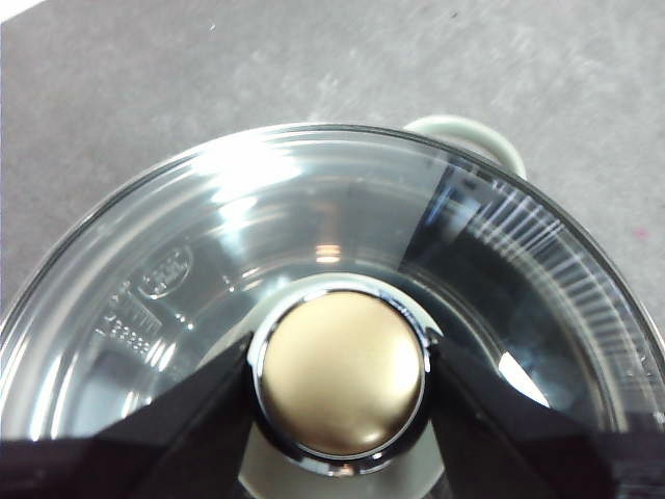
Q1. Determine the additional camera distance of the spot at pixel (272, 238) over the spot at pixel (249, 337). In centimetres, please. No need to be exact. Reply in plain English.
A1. The spot at pixel (272, 238) sits 10 centimeters further back.

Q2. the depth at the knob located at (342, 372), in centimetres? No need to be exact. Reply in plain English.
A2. It's about 10 centimeters away.

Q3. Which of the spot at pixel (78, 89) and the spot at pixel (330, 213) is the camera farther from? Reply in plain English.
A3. The farther one is the spot at pixel (78, 89).

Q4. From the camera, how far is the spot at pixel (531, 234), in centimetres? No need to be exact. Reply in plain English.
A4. About 20 centimeters.

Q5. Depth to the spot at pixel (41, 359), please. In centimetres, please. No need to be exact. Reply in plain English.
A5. I'd estimate 17 centimeters.

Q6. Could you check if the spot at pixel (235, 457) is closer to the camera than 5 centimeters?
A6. No.

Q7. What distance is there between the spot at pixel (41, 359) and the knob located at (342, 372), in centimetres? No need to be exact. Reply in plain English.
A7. About 13 centimeters, straight-line.

